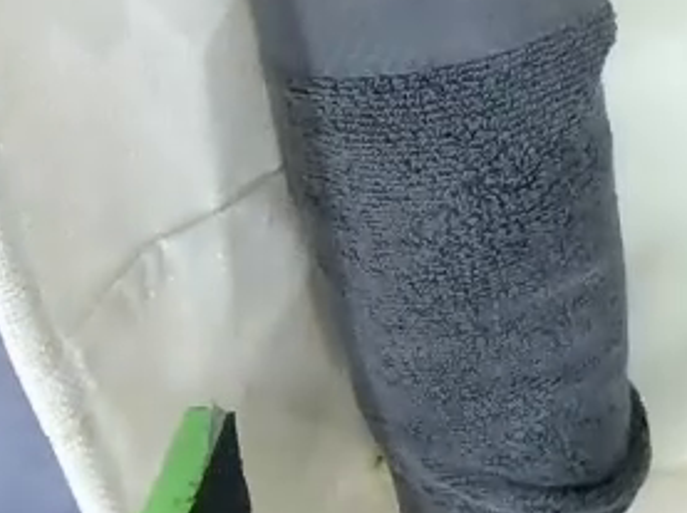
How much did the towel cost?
The photo can't tell us that.
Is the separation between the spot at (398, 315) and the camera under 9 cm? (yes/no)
no
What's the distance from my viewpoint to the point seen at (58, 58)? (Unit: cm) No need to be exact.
around 17 cm
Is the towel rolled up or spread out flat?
Rolled up
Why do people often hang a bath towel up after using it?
Hanging it lets air reach the fabric so it dries faster and doesn't start to smell musty.
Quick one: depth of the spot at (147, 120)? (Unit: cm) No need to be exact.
around 19 cm
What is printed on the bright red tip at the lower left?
The tip is green and black, not red, and no print is visible.
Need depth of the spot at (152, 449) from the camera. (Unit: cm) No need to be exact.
around 21 cm
